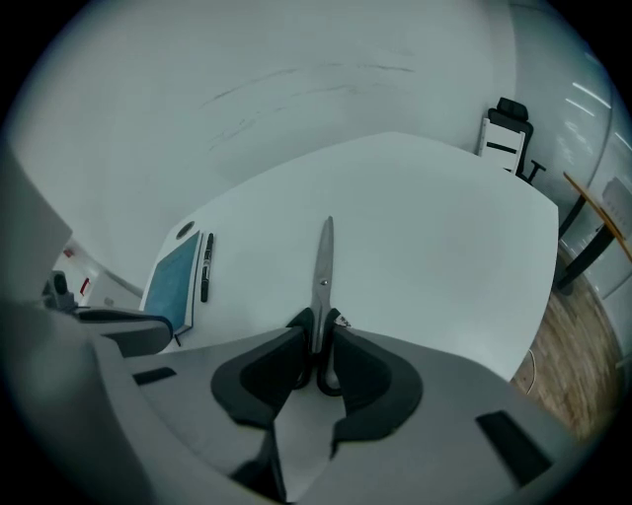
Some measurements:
Distance of the point at (318, 198) from the lens? Use metres. A rough figure will do. 0.24 m.
depth of the point at (262, 227)
Use metres. A rough figure will do. 0.22 m.
How far is the point at (225, 183) from where the picture was taken? Use metres. A rough figure will do. 0.54 m.
Give me the range from the camera to the point at (282, 296). Use metres. A rough figure will do. 0.14 m.
How much distance separates the camera from the point at (449, 191)? Use metres. A rough figure will do. 0.18 m.
